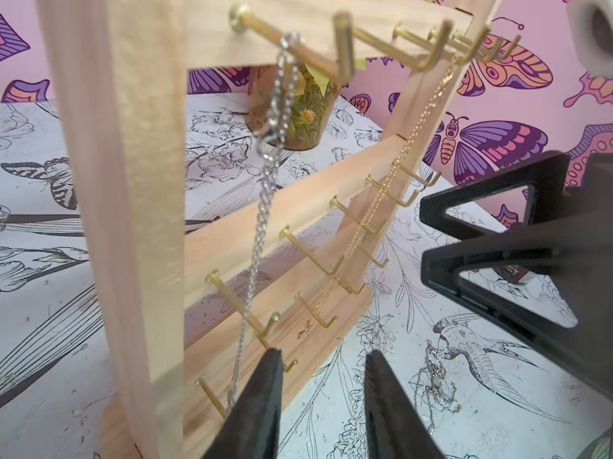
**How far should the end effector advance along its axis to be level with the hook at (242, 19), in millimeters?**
10 mm.

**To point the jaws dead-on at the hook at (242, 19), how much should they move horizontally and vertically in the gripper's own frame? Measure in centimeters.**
1.8 cm left, then 9.0 cm up.

